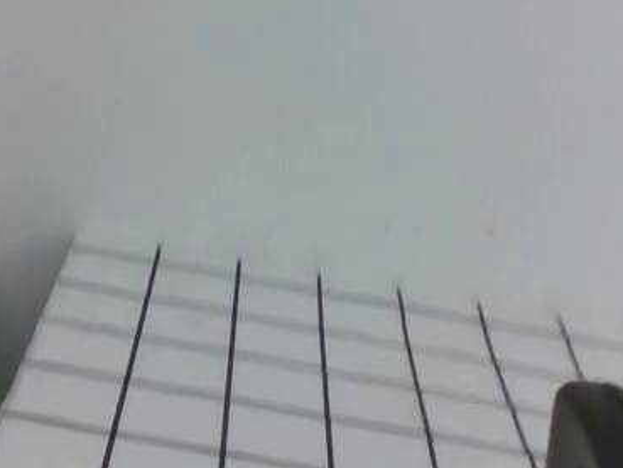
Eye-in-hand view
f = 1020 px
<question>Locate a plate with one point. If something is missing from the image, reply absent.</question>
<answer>absent</answer>
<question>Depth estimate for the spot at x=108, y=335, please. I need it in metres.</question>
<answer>0.527 meters.</answer>
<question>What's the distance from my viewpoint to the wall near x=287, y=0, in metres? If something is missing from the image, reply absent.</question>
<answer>0.543 meters.</answer>
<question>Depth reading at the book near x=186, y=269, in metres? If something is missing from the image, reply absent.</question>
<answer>absent</answer>
